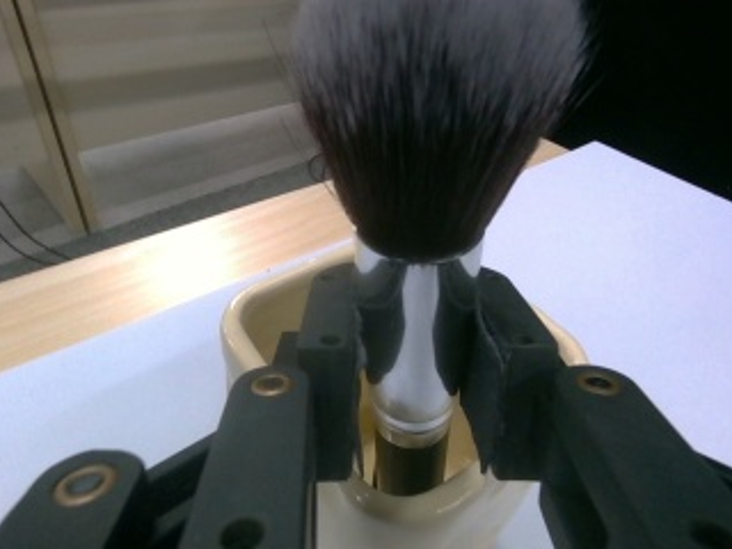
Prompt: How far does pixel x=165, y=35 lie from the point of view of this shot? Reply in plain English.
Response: I'd estimate 122.1 centimetres.

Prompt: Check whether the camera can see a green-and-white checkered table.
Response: No.

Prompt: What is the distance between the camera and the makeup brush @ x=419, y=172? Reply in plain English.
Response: I'd say 7.1 centimetres.

